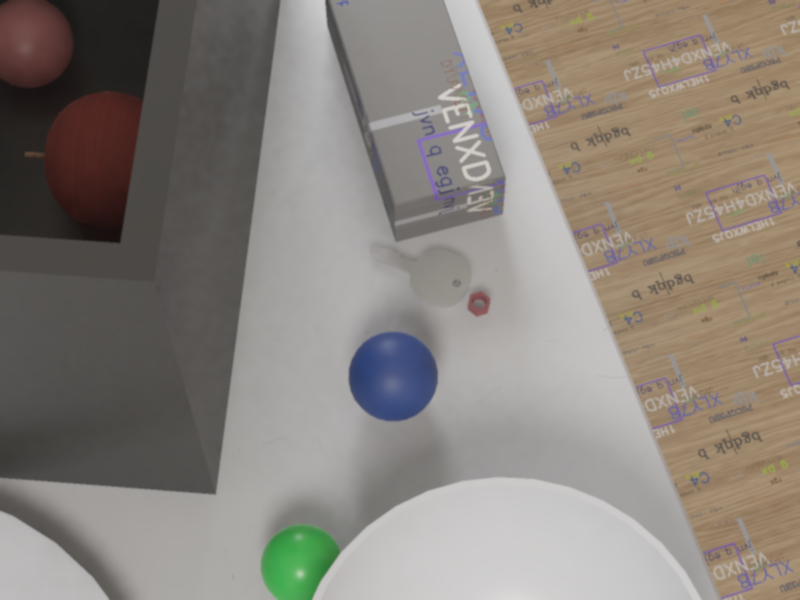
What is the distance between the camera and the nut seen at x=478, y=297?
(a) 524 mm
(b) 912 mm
(b) 912 mm
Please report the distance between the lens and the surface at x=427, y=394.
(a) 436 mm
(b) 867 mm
(b) 867 mm
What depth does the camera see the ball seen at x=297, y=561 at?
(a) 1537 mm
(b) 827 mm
(b) 827 mm
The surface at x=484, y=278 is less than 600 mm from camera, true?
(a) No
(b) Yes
(a) No
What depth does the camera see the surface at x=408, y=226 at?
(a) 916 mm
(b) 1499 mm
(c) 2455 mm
(a) 916 mm
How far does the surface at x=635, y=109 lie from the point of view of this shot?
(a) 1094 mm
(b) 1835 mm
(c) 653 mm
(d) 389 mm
(b) 1835 mm
